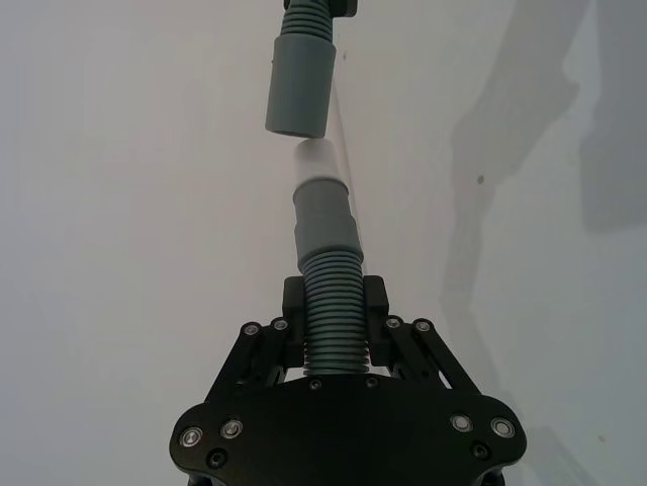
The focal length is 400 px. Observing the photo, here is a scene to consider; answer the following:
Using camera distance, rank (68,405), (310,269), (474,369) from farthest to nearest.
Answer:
(68,405) → (474,369) → (310,269)

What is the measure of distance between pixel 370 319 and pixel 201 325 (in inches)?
10.56

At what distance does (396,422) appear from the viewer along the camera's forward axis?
103 millimetres

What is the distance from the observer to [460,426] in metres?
0.10

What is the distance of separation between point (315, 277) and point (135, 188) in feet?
1.05

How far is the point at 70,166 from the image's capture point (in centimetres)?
40.6

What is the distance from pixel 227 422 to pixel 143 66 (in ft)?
1.42

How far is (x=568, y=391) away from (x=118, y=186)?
0.41 metres

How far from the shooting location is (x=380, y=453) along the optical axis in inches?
3.76

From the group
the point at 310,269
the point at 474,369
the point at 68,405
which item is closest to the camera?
the point at 310,269

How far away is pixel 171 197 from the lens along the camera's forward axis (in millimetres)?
410

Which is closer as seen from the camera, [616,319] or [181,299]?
[616,319]

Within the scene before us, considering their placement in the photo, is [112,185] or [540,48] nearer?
[540,48]

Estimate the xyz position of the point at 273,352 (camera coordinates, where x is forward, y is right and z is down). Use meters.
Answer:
(0.139, -0.017, 0.038)

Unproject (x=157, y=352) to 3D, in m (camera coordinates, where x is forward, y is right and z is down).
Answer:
(0.372, -0.155, 0.101)

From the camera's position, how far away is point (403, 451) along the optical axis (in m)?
0.10

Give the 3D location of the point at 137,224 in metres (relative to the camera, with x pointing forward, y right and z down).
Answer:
(0.395, -0.184, -0.021)

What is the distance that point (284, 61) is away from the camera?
0.17 m

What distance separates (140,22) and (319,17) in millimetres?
360

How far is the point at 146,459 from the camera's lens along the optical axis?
1.179 ft

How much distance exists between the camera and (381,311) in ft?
0.49

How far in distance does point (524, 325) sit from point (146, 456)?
0.34 m

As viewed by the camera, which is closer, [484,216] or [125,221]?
[484,216]
